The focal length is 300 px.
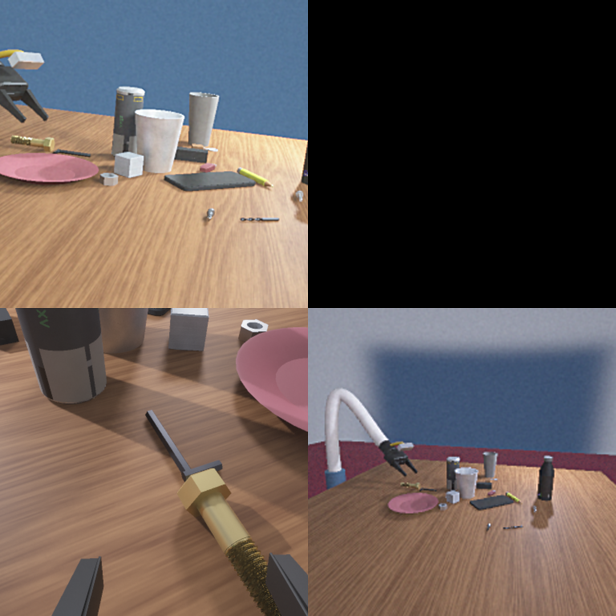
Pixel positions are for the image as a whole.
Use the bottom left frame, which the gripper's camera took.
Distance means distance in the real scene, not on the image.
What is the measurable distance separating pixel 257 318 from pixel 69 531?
322 millimetres

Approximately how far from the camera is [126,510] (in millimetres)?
174

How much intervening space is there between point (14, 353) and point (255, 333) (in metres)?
0.234

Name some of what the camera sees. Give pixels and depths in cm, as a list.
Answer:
- block (188, 329): 27.8 cm
- hex key (174, 451): 19.7 cm
- nut (250, 332): 29.9 cm
- bolt (229, 533): 14.4 cm

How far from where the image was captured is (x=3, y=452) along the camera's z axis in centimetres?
20.1

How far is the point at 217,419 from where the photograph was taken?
0.751ft

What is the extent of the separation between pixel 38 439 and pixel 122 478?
69 mm

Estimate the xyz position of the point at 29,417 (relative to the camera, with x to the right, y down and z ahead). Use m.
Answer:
(-0.092, -0.033, 0.224)

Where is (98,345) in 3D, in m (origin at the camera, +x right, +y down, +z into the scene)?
(-0.039, -0.083, 0.213)

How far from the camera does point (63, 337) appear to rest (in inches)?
7.54

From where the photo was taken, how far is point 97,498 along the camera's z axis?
0.179 meters

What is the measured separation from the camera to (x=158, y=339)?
1.011 feet

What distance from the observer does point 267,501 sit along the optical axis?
18.0 centimetres

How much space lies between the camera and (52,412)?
0.229m

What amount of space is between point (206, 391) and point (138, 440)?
82mm
